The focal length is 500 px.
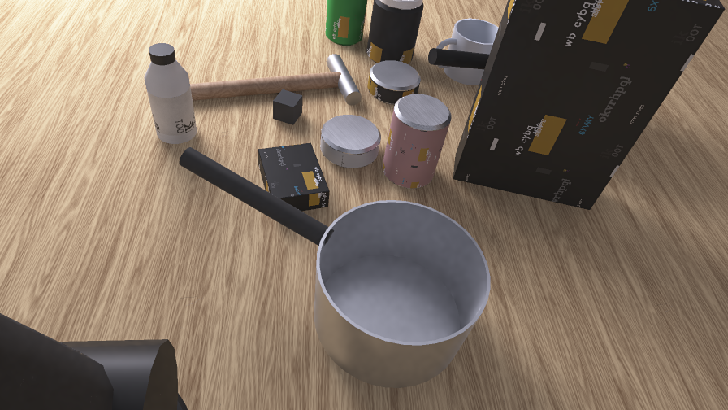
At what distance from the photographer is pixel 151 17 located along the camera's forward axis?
0.92 meters

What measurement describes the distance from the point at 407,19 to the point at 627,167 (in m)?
0.42

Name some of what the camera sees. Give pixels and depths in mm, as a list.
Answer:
- pot (380, 281): 581 mm
- can (392, 81): 807 mm
- box (294, 176): 642 mm
- cube (288, 106): 736 mm

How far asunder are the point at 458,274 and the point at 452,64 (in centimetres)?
30.1

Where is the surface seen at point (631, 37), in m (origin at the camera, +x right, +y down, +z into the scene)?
(0.283, -0.176, 0.532)

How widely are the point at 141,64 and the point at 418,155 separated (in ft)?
1.60

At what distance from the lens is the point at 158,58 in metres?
0.61

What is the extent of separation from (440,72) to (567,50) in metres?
0.37

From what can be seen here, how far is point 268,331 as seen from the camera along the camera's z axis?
526 millimetres

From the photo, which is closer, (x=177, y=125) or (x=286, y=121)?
(x=177, y=125)

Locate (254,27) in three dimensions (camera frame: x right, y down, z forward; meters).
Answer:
(-0.203, -0.330, 0.936)

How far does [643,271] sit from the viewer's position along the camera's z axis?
64.7 centimetres

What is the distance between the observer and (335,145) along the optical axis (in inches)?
27.01

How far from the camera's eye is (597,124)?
24.13 inches

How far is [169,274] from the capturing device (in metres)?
0.56

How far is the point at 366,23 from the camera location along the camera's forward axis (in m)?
1.00

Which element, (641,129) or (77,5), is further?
(77,5)

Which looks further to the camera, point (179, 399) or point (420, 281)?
point (420, 281)
